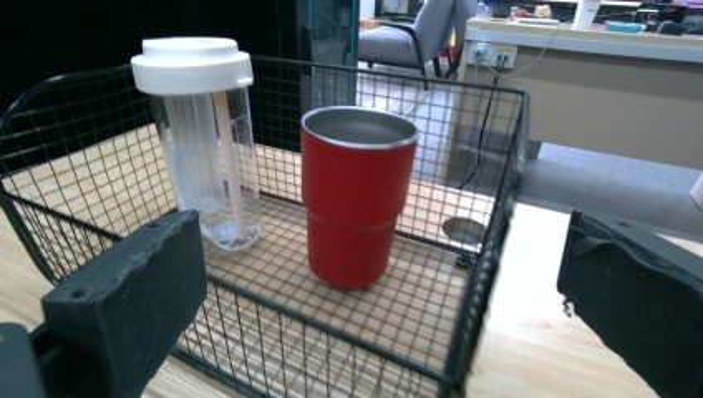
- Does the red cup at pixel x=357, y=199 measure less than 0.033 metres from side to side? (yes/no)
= No.
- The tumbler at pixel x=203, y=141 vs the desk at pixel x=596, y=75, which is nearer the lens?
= tumbler
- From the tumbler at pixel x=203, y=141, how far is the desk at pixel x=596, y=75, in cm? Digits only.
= 147.3
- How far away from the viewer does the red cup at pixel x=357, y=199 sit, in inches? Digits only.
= 9.5
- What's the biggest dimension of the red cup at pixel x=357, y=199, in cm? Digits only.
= 14.6
